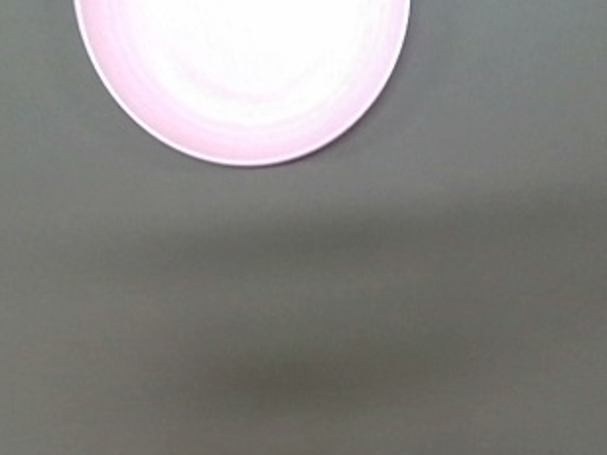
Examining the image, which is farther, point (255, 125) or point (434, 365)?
point (434, 365)

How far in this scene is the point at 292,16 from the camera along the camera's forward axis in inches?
18.94

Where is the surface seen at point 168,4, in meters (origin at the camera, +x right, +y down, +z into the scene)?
(-0.081, -0.132, 0.481)

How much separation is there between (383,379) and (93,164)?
244 mm

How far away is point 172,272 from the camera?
0.52m

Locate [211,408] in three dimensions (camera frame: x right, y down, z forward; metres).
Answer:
(-0.066, 0.131, 0.541)

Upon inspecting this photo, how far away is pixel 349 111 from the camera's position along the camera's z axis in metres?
0.48

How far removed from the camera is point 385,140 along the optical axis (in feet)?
1.64

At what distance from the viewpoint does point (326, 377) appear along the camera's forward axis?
1.747ft

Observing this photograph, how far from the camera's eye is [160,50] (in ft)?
1.59

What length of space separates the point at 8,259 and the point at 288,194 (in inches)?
7.79

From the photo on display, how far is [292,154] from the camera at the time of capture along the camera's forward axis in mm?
487

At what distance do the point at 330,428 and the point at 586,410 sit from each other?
18.4 cm

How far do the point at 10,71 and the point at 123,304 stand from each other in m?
0.17

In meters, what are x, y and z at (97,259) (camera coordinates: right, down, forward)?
(-0.140, 0.022, 0.524)

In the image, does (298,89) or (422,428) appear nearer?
(298,89)

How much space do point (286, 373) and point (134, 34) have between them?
0.24 meters

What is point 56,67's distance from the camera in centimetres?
50.1

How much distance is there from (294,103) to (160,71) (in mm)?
84

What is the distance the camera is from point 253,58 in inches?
19.19

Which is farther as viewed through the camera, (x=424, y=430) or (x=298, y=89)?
(x=424, y=430)
